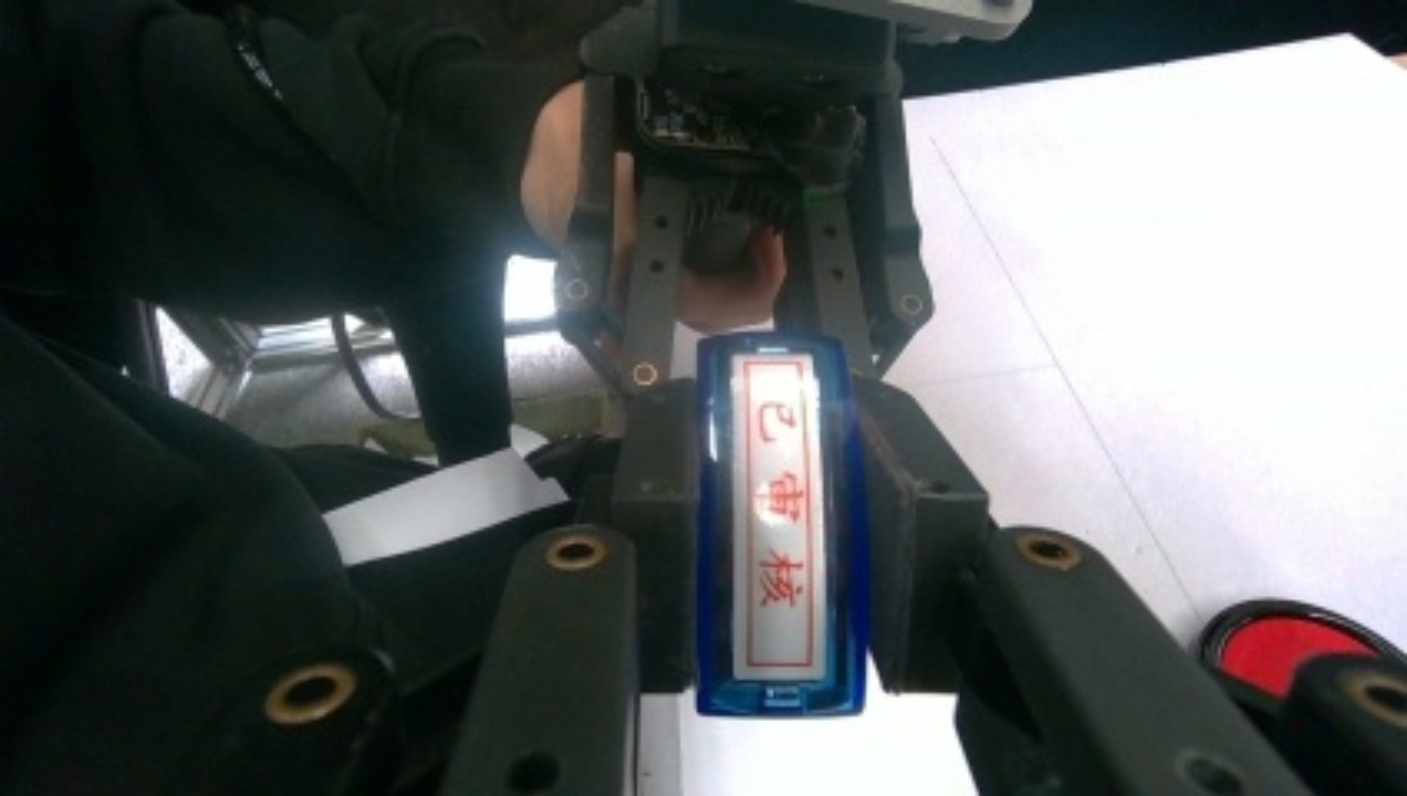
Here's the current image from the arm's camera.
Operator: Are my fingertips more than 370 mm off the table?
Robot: Nope
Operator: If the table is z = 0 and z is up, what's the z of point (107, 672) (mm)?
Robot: Its height is 59 mm.
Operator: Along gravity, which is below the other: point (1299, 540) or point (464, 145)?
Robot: It's point (1299, 540).
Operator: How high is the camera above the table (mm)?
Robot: The camera is at 262 mm.
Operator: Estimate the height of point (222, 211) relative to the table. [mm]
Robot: Its height is 116 mm.
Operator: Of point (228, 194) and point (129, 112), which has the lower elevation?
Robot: Point (228, 194) is lower.
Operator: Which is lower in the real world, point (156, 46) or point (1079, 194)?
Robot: Point (1079, 194) is lower.
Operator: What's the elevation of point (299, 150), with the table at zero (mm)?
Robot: It's 131 mm up.
